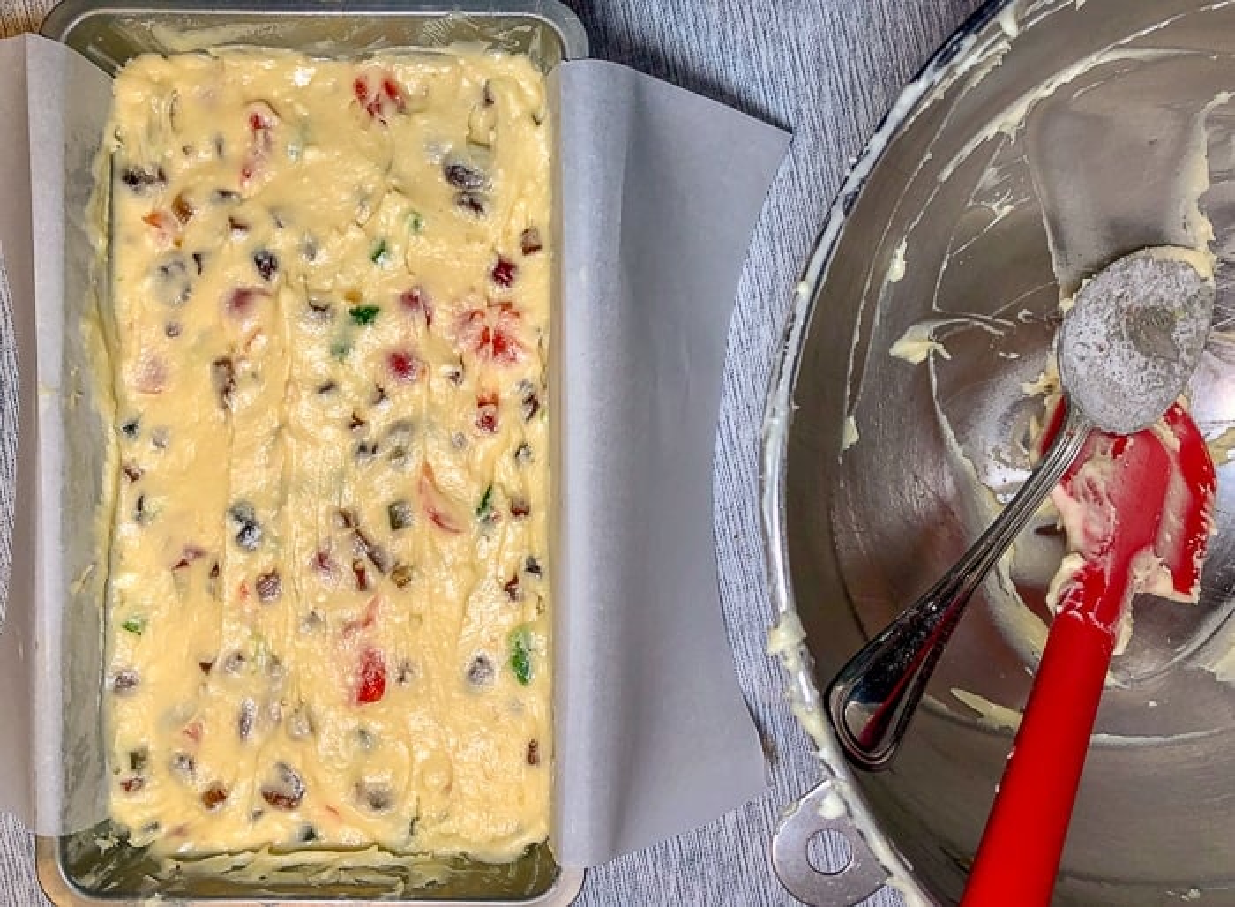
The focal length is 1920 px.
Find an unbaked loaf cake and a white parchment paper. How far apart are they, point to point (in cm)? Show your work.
Unbaked loaf cake: pixel (330, 454), depth ≈ 58.7 cm
White parchment paper: pixel (646, 456), depth ≈ 58.4 cm
Gap across the image ≈ 9.6 cm
Depth gap = 58.7 - 58.4 = 0.3 cm
Straight-line distance = sqrt(gap across the image^2 + depth gap^2) = sqrt(9.6^2 + 0.3^2) = 9.6 cm
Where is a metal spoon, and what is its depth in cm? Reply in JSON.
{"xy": [1100, 392], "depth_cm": 52.6}
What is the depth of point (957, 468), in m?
0.56
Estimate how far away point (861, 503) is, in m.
0.54
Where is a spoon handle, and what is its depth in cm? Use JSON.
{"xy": [930, 622], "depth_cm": 49.0}
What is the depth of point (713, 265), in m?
0.60
